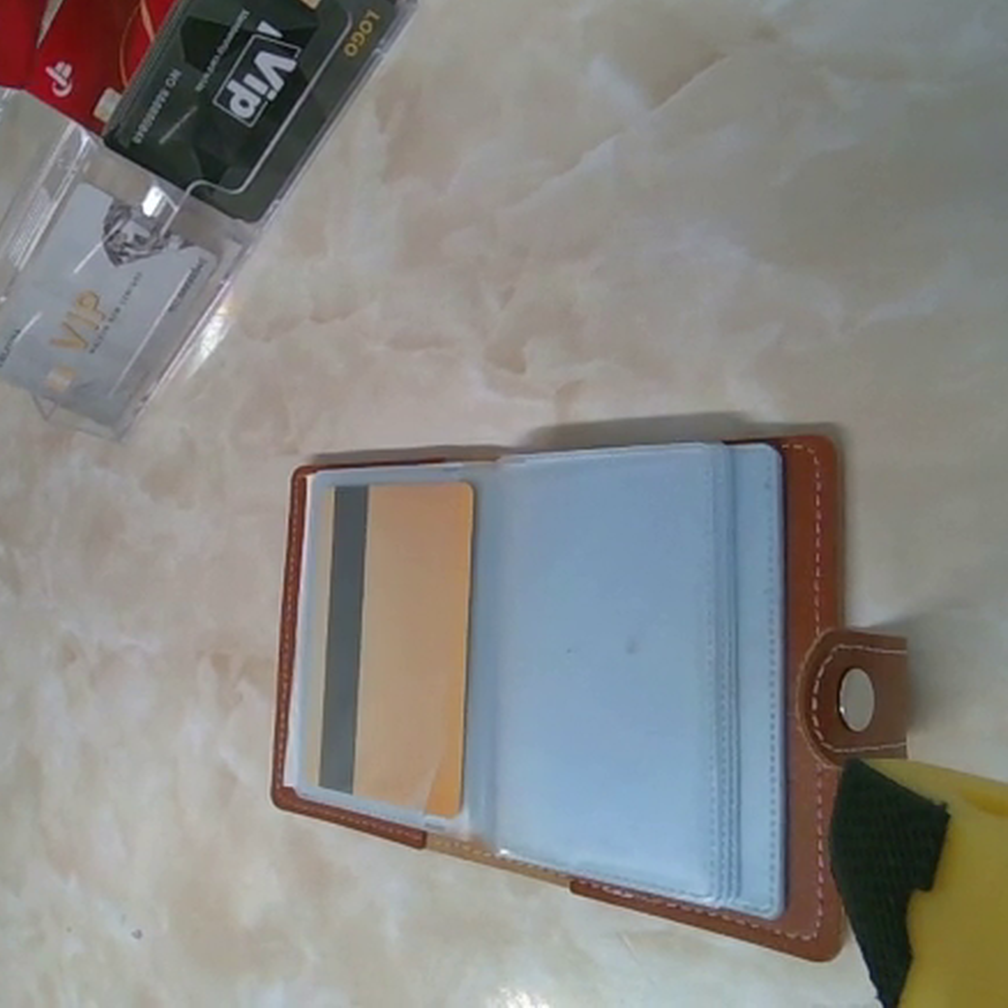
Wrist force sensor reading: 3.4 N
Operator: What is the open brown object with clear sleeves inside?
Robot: It is a card holder wallet.
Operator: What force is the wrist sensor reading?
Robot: The wrist sensor reads 3.4 N.
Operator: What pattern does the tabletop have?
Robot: A cream and beige marbled pattern.
Operator: Please compare the white card located at (104, 298) and the card holder located at (600, 674) and say which is nearer to the camera.
Robot: The card holder.
Operator: Does the width of the card holder located at (600, 674) exceed 5 centimetres?
Robot: Yes.
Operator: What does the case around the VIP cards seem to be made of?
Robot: Clear plastic.
